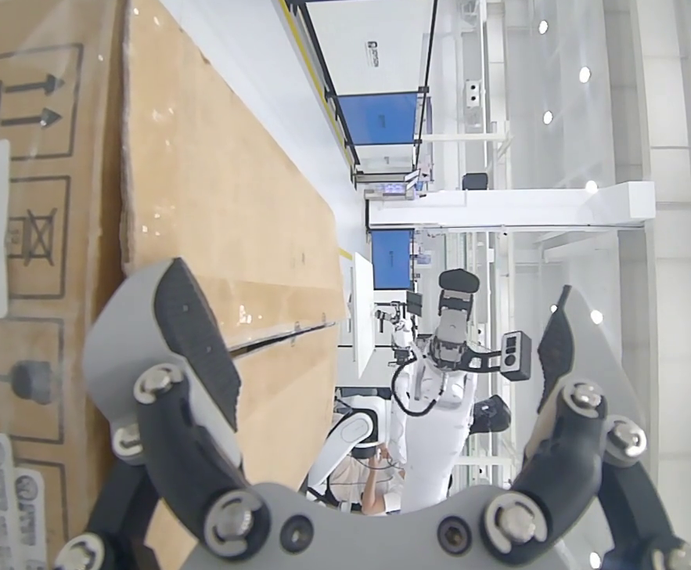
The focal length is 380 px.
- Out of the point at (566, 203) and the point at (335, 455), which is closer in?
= point at (335, 455)
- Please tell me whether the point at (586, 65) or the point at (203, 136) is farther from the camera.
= point at (586, 65)
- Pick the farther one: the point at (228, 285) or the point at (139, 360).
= point at (228, 285)
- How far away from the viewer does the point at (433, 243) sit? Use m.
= 6.70
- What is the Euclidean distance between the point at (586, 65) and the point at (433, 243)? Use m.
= 3.46
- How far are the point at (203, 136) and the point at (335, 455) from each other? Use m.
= 2.09
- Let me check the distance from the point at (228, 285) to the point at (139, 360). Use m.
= 0.07
